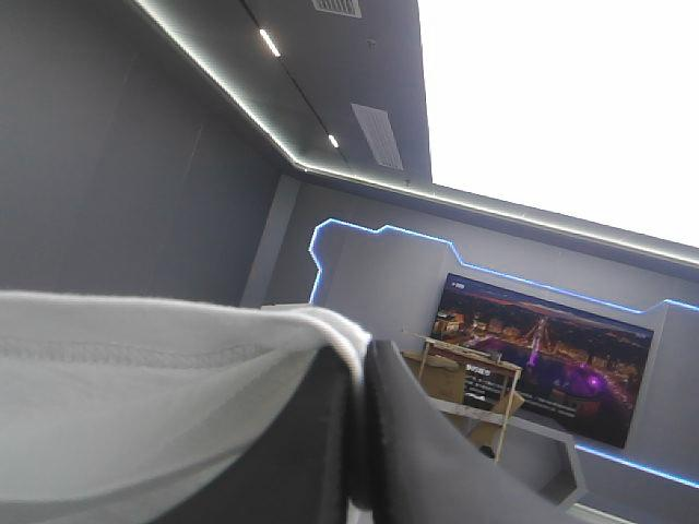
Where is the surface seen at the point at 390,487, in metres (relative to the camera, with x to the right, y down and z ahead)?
(0.005, 0.032, 0.069)

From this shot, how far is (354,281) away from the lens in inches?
217.95

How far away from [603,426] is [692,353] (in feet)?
3.279

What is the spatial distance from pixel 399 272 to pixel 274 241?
1531mm

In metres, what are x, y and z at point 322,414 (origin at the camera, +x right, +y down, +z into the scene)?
(-0.004, 0.028, 0.086)

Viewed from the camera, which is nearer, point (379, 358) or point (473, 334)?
point (379, 358)

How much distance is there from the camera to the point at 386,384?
0.314 ft

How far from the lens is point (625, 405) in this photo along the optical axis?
464.9 cm

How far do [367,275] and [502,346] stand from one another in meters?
1.471

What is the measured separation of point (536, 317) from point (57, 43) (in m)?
4.311

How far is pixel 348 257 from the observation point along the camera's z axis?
564.0cm

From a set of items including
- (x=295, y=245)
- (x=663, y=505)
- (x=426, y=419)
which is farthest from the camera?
(x=295, y=245)

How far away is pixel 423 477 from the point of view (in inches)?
2.70

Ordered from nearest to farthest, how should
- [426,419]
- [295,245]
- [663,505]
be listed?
[426,419] → [663,505] → [295,245]

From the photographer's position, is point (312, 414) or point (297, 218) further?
point (297, 218)

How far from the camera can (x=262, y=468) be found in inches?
2.80

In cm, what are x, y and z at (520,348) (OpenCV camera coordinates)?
(157.2, 102.3, 494.8)

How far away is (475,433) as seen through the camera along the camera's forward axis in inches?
155.82

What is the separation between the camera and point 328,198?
607.4 cm

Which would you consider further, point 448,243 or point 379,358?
point 448,243

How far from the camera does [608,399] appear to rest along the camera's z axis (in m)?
4.691

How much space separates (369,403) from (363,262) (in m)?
5.489

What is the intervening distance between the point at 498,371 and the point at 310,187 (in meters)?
2.935
